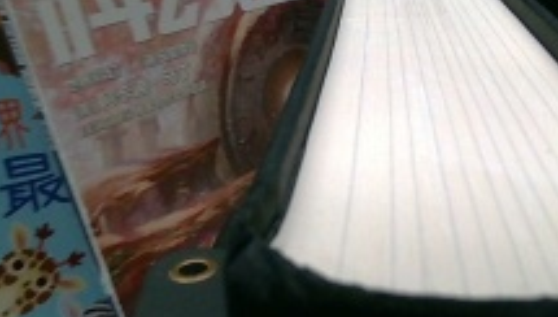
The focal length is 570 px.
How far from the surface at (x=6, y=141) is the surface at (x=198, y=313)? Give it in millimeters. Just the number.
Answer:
208
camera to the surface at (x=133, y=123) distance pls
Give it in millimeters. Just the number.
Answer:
235
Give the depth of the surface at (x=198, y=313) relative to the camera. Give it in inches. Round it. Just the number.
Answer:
3
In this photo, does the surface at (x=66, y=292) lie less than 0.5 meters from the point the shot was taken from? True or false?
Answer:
true
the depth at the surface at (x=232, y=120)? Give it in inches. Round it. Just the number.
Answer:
11
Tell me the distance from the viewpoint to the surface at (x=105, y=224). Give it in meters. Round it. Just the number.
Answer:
0.23
